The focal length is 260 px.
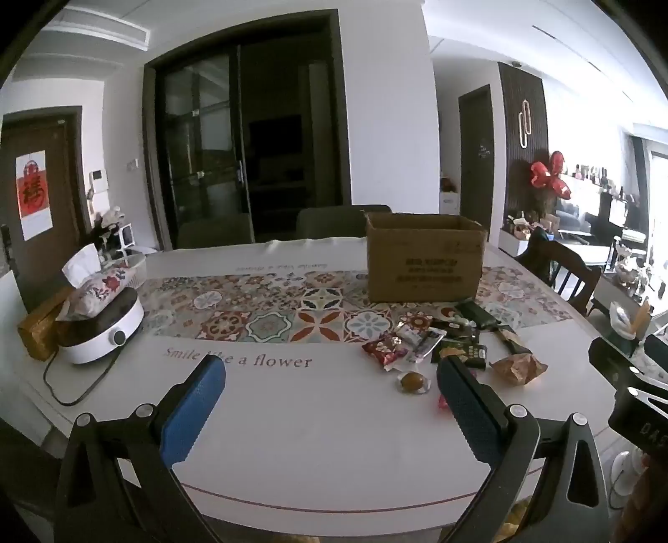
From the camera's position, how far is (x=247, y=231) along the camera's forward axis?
37.85 inches

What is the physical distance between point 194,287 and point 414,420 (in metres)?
0.614

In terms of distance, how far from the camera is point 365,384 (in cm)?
32.2

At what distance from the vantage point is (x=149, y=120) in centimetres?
131.6

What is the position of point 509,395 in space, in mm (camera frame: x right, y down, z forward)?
(241, 151, 260)

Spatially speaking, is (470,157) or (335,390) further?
(470,157)

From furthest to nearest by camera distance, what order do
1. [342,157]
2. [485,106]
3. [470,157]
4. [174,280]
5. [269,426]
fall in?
[470,157] → [485,106] → [342,157] → [174,280] → [269,426]

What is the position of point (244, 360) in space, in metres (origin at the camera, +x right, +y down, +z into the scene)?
(-0.135, 0.120, 0.374)

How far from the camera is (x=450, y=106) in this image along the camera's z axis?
2.912 metres

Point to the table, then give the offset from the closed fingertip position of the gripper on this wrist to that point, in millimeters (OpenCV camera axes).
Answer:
(313,438), offset (-19, 139, 121)

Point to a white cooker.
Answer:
(104, 326)

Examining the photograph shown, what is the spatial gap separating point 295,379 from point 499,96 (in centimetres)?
314.8

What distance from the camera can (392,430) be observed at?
0.831 ft

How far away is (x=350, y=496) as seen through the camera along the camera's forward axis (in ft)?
0.607

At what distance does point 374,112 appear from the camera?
4.346 ft

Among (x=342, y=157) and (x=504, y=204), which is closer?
(x=342, y=157)

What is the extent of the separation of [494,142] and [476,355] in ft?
9.676

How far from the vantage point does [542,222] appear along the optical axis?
79.86 inches

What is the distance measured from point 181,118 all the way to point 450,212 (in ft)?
11.692
